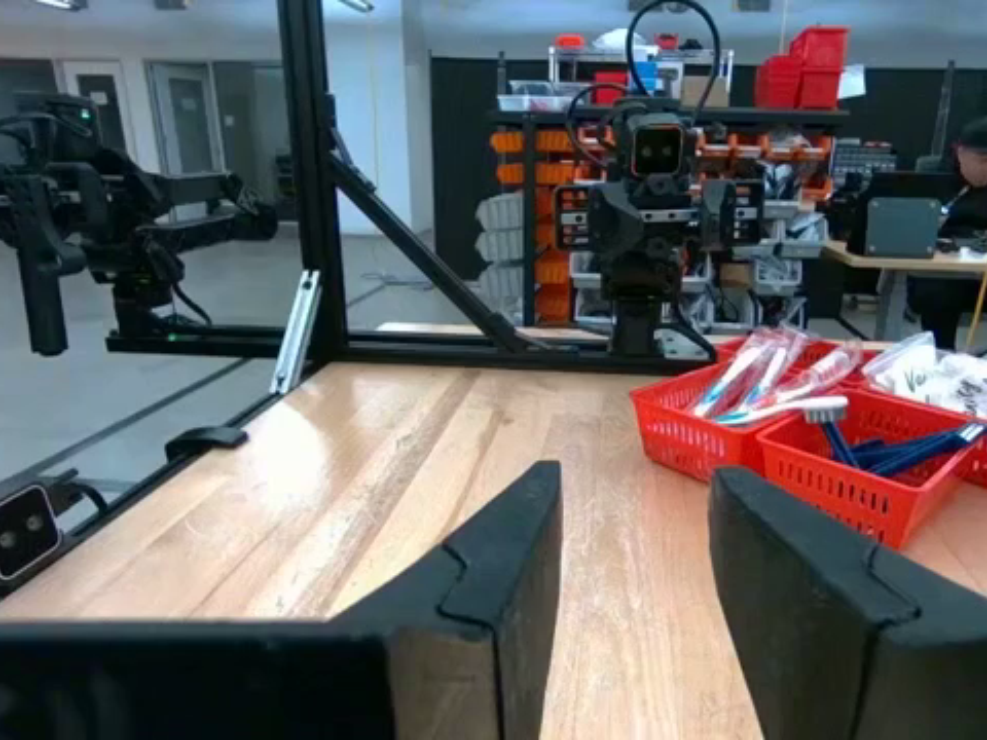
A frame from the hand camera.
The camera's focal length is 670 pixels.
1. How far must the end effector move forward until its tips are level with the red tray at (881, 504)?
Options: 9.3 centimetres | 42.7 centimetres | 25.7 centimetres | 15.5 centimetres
25.7 centimetres
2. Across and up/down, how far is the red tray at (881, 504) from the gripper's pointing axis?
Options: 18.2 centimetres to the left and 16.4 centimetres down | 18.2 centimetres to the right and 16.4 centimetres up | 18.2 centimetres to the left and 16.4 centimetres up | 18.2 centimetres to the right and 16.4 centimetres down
18.2 centimetres to the right and 16.4 centimetres down
